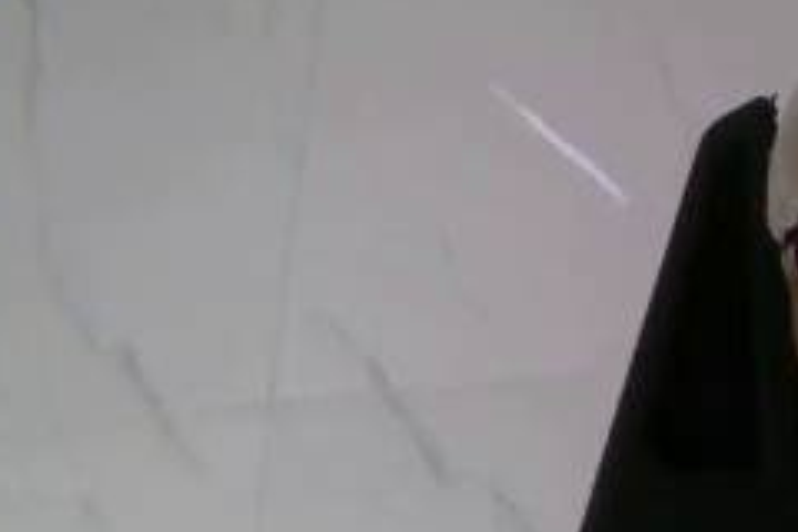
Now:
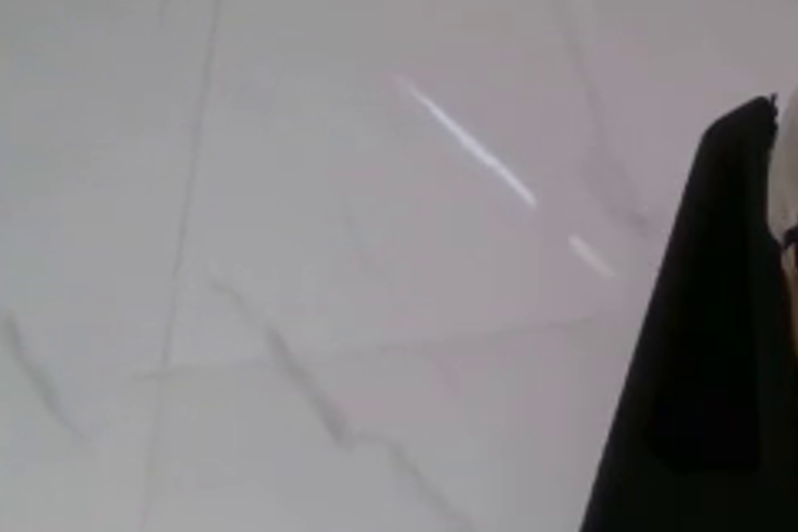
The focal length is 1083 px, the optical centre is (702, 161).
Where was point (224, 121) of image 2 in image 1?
[324, 152]
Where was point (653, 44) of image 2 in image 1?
[749, 74]
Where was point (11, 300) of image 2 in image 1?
[127, 328]
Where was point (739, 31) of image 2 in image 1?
out of view
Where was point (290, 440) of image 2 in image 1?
[393, 475]
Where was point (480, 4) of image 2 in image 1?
[573, 33]
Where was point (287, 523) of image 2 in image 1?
out of view
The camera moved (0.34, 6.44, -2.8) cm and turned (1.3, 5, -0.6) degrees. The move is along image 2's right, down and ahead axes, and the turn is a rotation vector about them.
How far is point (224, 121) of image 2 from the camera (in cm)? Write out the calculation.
Same point in image 1: (324, 152)
Lens distortion: small
Corrected for the turn = (324, 152) rotated by (-1.3, -5, 0.6) degrees = (214, 172)
Parallax in y = 172 - 121 = 51 px
Pixels from centre = 172 - 161 = 11 px
Depth = (focal length × move down - pixels from centre × move ahead) / parallax = (1083 × 6.44 - 11 × (-2.8)) / 51 = (6974.52 - (-30.8)) / 51 = 7005.32 / 51 = 137.4 cm
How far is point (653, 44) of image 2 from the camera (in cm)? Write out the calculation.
Same point in image 1: (749, 74)
Lens distortion: small
Corrected for the turn = (749, 74) rotated by (-1.3, -5, 0.6) degrees = (655, 99)
Parallax in y = 99 - 44 = 55 px
Pixels from centre = 99 - 161 = -62 px
Depth = (focal length × move down - pixels from centre × move ahead) / parallax = (1083 × 6.44 - (-62) × (-2.8)) / 55 = (6974.52 - 173.6) / 55 = 6800.92 / 55 = 123.7 cm
